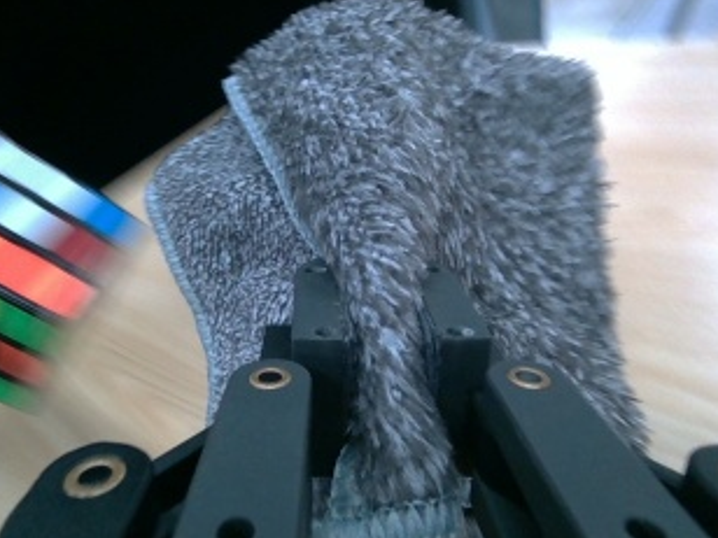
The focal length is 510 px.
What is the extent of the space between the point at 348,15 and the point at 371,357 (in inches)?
4.53

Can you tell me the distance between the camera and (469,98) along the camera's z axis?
14.4 cm

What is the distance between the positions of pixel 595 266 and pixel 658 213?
0.565 ft

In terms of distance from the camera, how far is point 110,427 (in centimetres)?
25.0

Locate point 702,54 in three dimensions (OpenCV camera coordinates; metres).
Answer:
(0.251, -0.157, 0.385)

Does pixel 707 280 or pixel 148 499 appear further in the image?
pixel 707 280

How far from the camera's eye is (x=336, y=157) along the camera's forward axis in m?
0.107

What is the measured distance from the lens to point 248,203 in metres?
0.128

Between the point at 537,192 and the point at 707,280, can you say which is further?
the point at 707,280

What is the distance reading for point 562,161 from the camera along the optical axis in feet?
0.478

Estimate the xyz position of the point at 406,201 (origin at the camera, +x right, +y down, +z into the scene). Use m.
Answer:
(0.009, -0.013, 0.100)

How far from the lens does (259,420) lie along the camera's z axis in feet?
0.204

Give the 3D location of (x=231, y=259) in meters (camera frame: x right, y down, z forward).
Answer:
(-0.032, -0.002, 0.125)

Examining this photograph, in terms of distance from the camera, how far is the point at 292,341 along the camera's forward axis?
0.251 feet

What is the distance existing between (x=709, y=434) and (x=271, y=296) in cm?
16.4

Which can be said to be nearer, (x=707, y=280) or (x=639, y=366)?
(x=639, y=366)

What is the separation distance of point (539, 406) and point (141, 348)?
0.273m

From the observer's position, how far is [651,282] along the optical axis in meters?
0.237

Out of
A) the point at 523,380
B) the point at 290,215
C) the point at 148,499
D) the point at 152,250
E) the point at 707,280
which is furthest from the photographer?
the point at 152,250

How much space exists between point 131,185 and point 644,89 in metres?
0.445

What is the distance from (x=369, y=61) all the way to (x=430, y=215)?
5.6cm

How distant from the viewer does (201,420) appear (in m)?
0.239

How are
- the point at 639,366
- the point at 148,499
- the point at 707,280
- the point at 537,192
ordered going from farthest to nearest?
1. the point at 707,280
2. the point at 639,366
3. the point at 537,192
4. the point at 148,499
